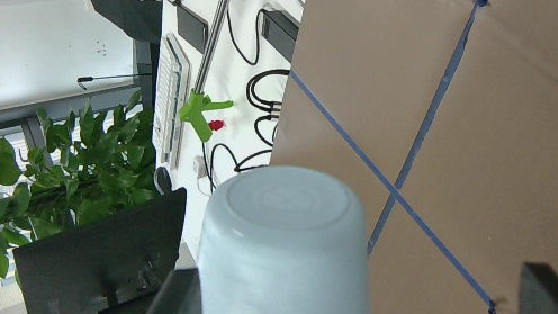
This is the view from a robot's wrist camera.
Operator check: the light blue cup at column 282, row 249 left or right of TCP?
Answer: left
